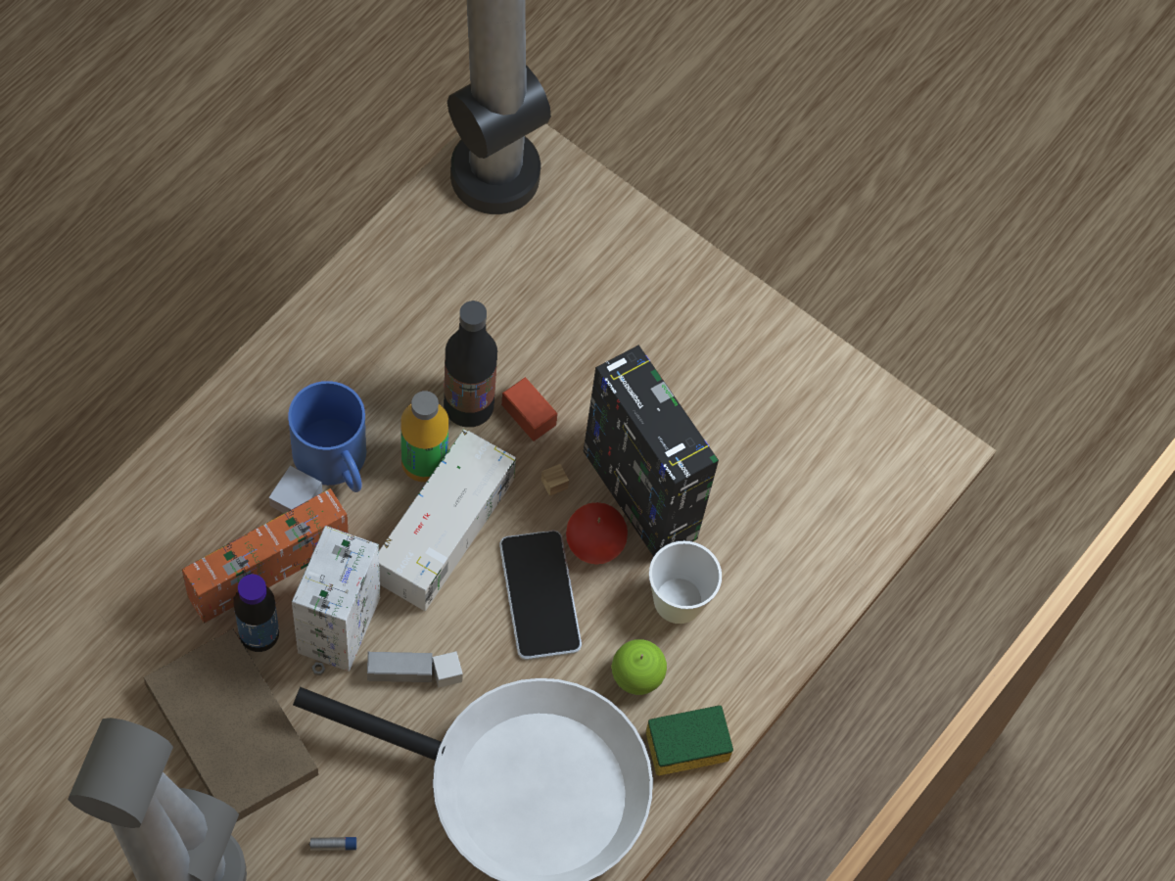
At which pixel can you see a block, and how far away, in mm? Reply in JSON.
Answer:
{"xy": [294, 489], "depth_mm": 2817}

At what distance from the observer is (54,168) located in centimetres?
382.6

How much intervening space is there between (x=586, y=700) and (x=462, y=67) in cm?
154.0

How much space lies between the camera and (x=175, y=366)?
369.2 centimetres

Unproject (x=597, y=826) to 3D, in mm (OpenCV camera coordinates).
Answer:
(11, 425, 2689)

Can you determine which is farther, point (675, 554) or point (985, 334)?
point (985, 334)

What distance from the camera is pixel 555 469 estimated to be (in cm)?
285.0

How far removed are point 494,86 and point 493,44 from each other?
0.077m

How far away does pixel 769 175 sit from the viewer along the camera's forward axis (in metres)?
3.906

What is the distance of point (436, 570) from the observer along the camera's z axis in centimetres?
274.2

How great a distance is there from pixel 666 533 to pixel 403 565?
0.979 ft

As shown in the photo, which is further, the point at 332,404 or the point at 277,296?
the point at 277,296

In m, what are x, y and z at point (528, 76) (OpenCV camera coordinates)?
(-0.070, -0.428, 2.875)

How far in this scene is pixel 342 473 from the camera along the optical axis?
2.827m

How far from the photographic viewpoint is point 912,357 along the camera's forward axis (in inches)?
148.84

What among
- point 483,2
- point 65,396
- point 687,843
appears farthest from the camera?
point 65,396

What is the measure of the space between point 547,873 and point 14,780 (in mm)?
593

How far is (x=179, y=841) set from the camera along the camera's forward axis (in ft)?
8.018
